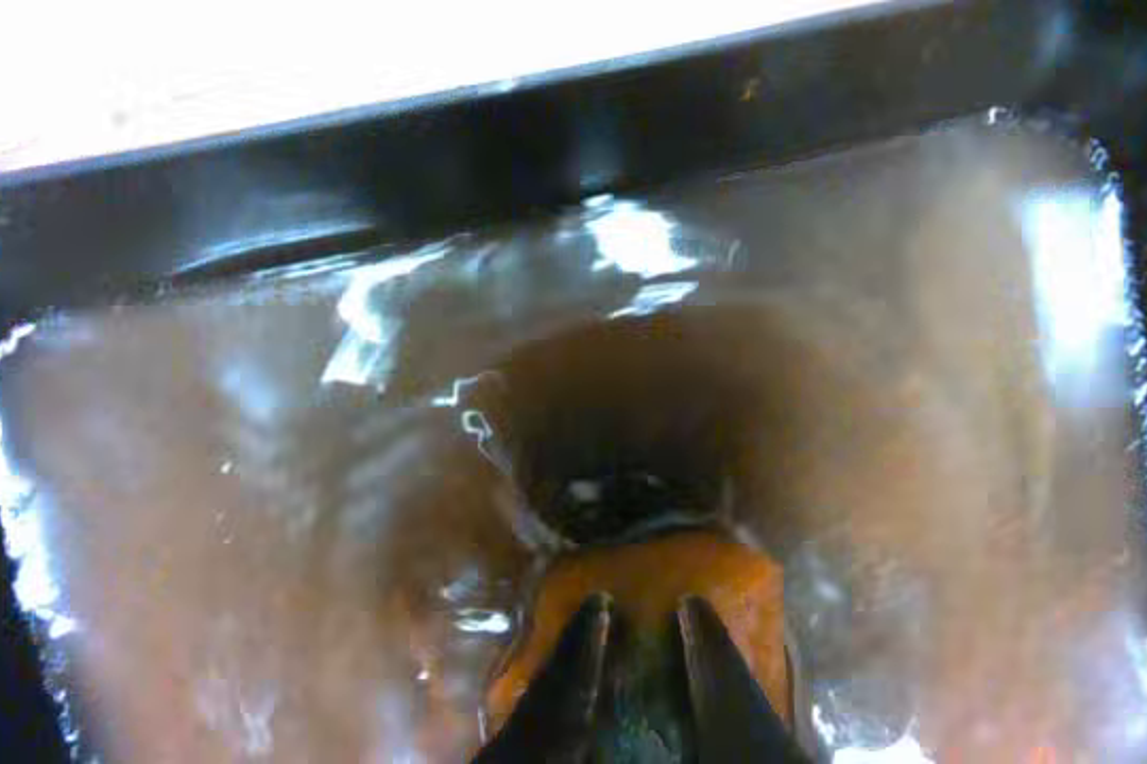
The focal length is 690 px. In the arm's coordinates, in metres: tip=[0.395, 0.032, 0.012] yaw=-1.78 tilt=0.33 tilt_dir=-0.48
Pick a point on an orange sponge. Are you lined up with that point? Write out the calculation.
Orange sponge: at (646, 616)
Where the gripper would land: (640, 631)
Offset right in the picture ≈ 0.001 m
Offset up in the picture ≈ 0.004 m
Picture right, in the arm's axes = (cos(yaw), sin(yaw)) = (cos(-1.78), sin(-1.78)) = (-0.208, -0.978)
Picture up, in the arm's axes = (-sin(yaw), cos(yaw)) = (0.978, -0.208)
Move = offset right · picture right + offset up · picture up = 0.001 · (-0.208, -0.978) + 0.004 · (0.978, -0.208) = (0.004, -0.002) m
Target = tip + move = (0.395, 0.032) + (0.004, -0.002) = (0.399, 0.030) m
Distance to move = √(0.004² + (-0.002)²) = 0.004 m
Lined up (within 0.02 m)? 0.004 < 0.02, so yes
